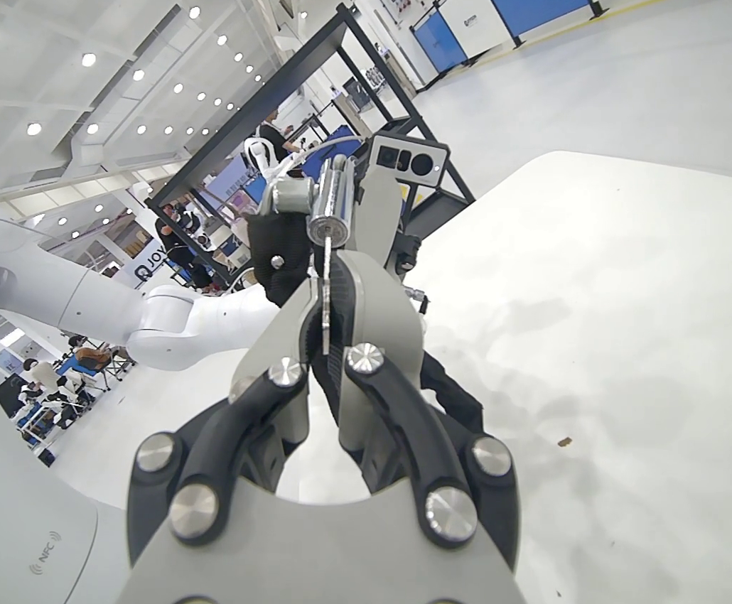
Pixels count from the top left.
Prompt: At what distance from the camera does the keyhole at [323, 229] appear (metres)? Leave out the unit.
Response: 0.14

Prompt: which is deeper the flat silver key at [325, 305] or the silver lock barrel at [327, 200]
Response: silver lock barrel

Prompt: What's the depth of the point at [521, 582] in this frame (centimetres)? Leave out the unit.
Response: 24

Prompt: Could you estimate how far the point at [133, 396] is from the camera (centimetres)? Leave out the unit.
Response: 357

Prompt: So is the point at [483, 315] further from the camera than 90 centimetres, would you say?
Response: No

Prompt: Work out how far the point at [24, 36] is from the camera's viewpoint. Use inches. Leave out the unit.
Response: 107

